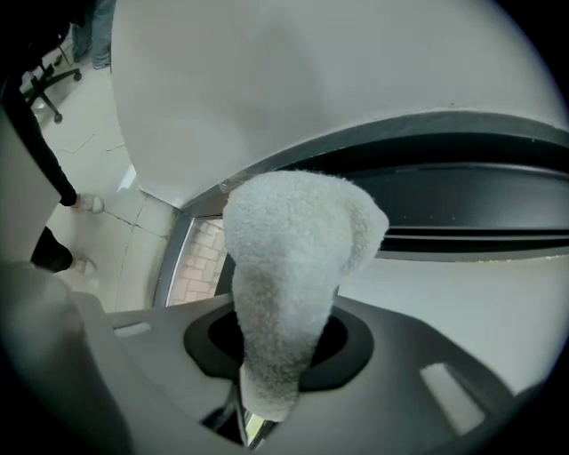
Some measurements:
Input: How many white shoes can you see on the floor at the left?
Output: I can see two white shoes on the floor at the left.
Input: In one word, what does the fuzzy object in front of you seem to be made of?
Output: Fabric
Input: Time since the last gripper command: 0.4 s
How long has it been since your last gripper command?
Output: It has been 0.4 seconds since my last gripper command.
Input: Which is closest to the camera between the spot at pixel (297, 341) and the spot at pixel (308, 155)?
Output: The spot at pixel (297, 341)
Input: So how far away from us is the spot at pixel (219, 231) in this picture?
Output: Approximately 99.2cm
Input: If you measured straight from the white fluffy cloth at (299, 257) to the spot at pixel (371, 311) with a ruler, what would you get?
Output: Approximately 5.6cm
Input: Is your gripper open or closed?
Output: My gripper looks closed, pinching the item in front of it.
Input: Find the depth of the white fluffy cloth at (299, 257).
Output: Approximately 5.8cm
